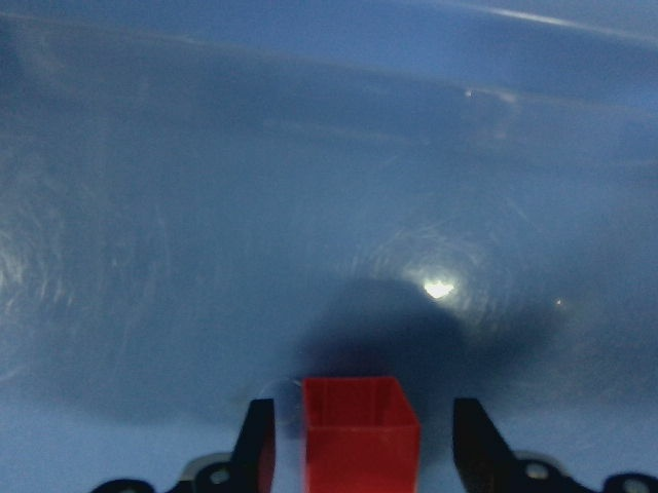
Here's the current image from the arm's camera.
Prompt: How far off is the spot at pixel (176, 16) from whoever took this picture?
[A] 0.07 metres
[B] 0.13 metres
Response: B

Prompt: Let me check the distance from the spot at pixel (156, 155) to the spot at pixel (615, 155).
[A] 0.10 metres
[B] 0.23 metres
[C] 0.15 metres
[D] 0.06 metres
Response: C

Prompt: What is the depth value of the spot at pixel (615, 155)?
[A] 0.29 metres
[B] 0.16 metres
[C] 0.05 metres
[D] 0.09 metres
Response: B

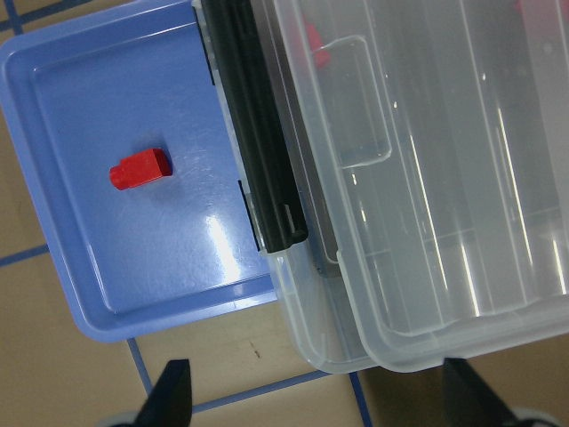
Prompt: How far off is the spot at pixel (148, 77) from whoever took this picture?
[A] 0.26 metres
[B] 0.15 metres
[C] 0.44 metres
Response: C

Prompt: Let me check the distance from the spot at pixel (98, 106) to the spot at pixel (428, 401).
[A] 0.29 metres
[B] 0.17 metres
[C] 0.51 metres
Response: C

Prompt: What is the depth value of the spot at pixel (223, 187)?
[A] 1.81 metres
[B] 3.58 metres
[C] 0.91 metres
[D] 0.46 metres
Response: D

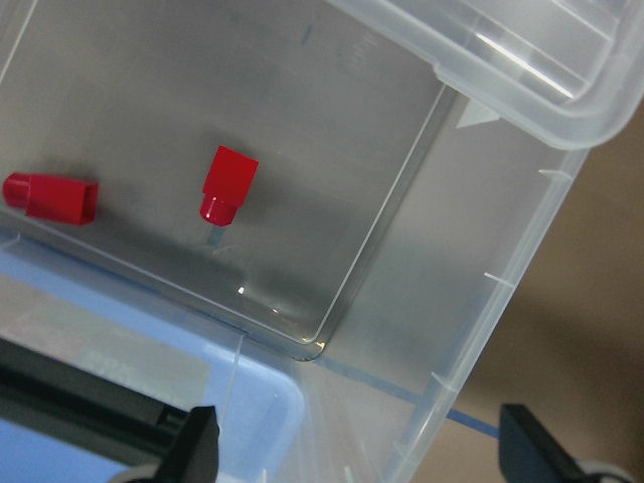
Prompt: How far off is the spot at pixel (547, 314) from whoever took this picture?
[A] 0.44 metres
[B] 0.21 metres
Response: A

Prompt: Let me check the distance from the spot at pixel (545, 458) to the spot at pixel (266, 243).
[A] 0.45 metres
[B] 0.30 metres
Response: B

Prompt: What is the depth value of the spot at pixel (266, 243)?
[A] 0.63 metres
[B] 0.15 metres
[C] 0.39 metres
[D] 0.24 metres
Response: C

